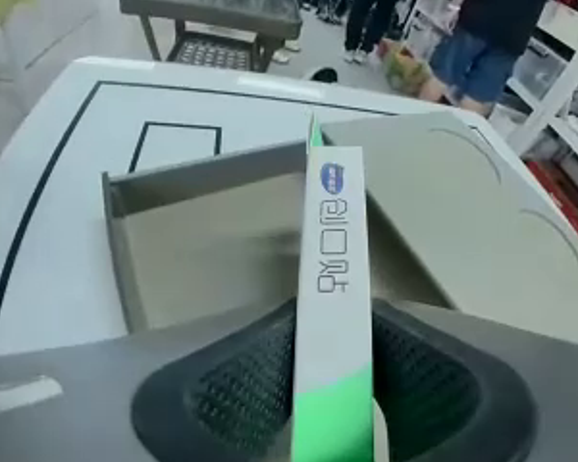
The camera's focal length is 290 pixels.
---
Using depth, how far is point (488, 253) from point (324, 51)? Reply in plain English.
Measured point to point, point (488, 253) and point (324, 51) are 2.642 m apart.
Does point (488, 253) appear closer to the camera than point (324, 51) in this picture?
Yep
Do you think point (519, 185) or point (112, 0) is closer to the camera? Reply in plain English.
Between point (519, 185) and point (112, 0), the lens is nearest to point (519, 185).
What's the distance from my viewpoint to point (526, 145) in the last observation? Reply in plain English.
Relative to the camera, point (526, 145) in the last observation sits at a depth of 1.332 m.
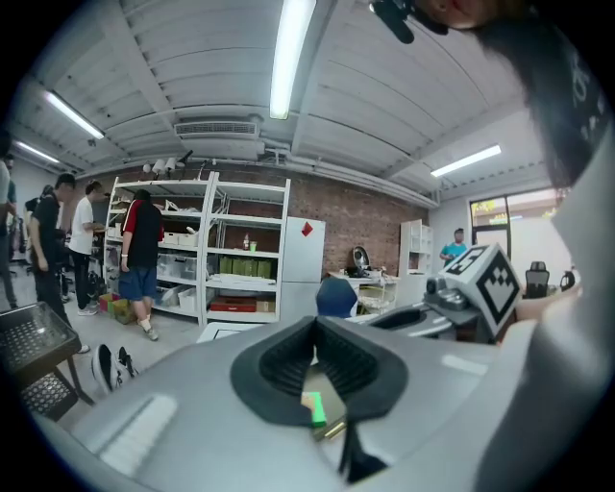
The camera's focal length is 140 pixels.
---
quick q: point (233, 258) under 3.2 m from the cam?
Yep
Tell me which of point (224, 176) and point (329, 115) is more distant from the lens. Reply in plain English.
For point (224, 176) versus point (329, 115), the deeper object is point (224, 176).
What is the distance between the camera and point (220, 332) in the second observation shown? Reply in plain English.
Looking through the camera, point (220, 332) in the second observation shown is about 0.421 m away.
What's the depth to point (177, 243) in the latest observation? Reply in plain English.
Looking through the camera, point (177, 243) in the latest observation is about 1.466 m away.
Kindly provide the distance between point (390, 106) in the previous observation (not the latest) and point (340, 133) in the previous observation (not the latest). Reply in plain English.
The segment joining point (390, 106) in the previous observation (not the latest) and point (340, 133) in the previous observation (not the latest) has a length of 0.190 m.
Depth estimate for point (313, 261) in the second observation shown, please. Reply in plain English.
Relative to the camera, point (313, 261) in the second observation shown sits at a depth of 1.873 m.
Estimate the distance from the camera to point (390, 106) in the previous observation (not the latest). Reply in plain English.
The distance from the camera to point (390, 106) in the previous observation (not the latest) comes out to 0.340 m.
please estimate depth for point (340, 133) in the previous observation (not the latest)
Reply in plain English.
Point (340, 133) in the previous observation (not the latest) is at a depth of 0.202 m.
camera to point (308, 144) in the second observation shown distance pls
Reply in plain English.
Point (308, 144) in the second observation shown sits 2.164 m from the camera.
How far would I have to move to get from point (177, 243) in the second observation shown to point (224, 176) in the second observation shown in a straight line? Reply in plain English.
In the real scene, point (177, 243) in the second observation shown and point (224, 176) in the second observation shown are separated by 1.401 m, point to point.
